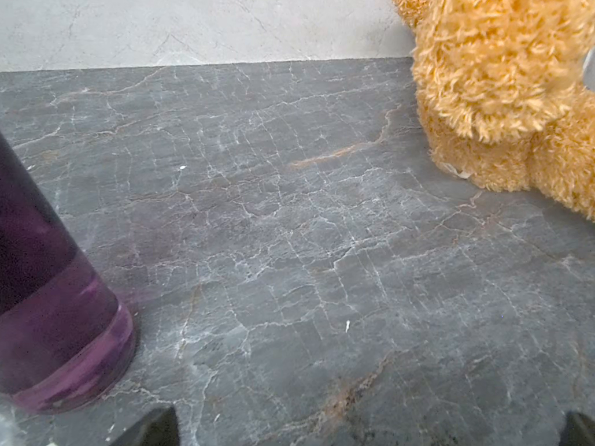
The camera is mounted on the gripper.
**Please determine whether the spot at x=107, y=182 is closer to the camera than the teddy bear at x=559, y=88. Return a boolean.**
false

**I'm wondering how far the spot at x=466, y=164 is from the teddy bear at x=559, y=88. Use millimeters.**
approximately 132 millimeters

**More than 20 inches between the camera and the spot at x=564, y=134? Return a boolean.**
false

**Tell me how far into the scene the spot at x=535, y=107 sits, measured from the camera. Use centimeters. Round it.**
approximately 12 centimeters

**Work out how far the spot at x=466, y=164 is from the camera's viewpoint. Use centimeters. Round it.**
approximately 25 centimeters

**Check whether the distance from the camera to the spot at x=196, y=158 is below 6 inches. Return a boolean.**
false

